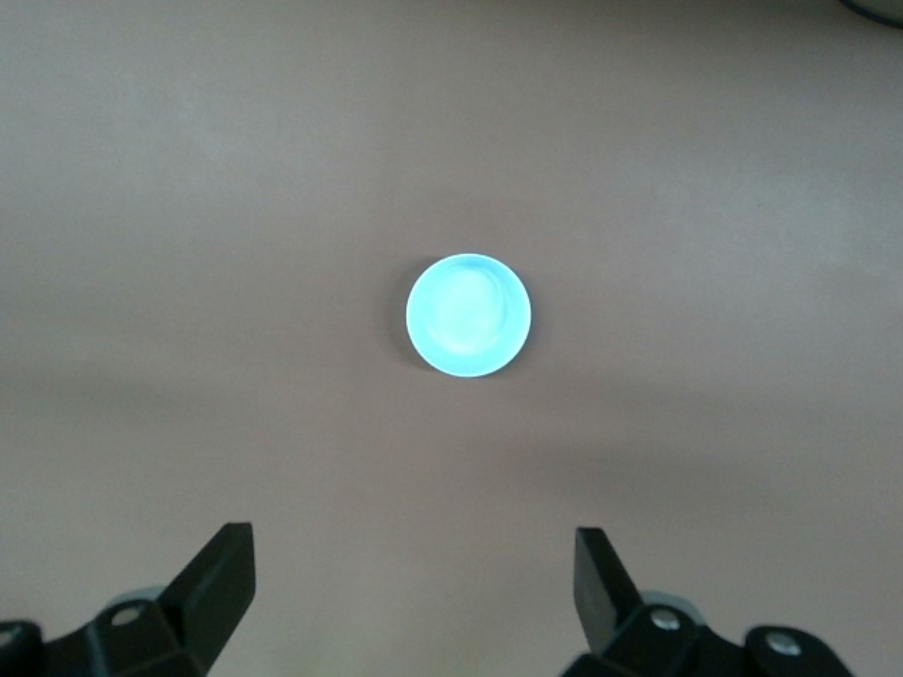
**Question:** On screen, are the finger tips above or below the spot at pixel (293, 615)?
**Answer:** In the photo, the finger tips are above the spot at pixel (293, 615).

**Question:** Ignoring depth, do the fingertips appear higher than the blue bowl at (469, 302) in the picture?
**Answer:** No.

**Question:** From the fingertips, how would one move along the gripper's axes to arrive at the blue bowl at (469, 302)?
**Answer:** Head 29 mm to the right, 52 mm up and 409 mm forward.

